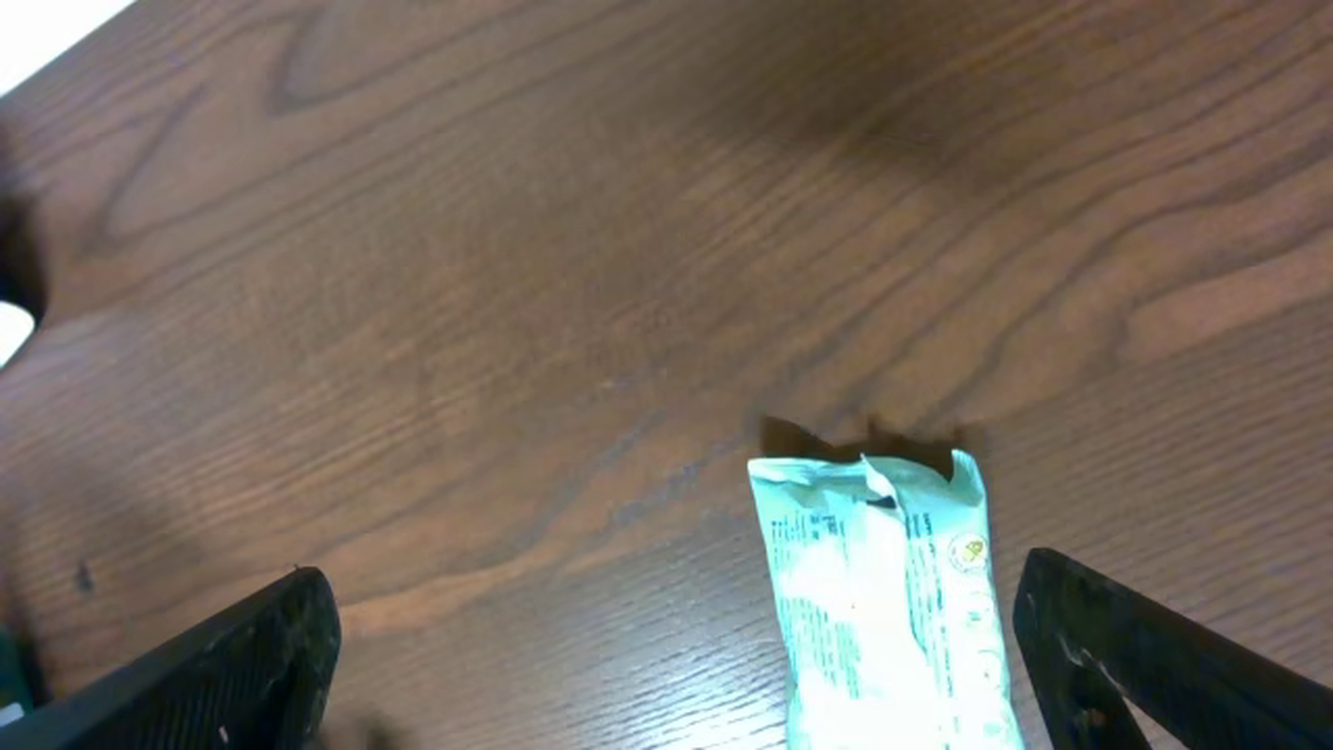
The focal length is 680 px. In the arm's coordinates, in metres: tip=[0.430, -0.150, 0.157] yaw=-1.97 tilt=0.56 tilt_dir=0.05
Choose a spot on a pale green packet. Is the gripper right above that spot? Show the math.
Pale green packet: pixel (877, 534)
Where the gripper would land: (771, 501)
Error right in the picture ~ 0.035 m
Error up in the picture ~ -0.009 m
Picture right, in the arm's axes = (cos(yaw), sin(yaw)) = (cos(-1.97), sin(-1.97)) = (-0.389, -0.921)
Picture up, in the arm's axes = (-sin(yaw), cos(yaw)) = (0.921, -0.389)
Move = error right * picture right + error up * picture up = 0.035 * (-0.389, -0.921) + (-0.009) * (0.921, -0.389) = (-0.022, -0.029) m
Target = tip + move = (0.430, -0.150) + (-0.022, -0.029) = (0.408, -0.179) m
Distance to move = sqrt((-0.022)**2 + (-0.029)**2) = 0.036 m
Lined up (within 0.02 m)? 0.036 >= 0.02, so no
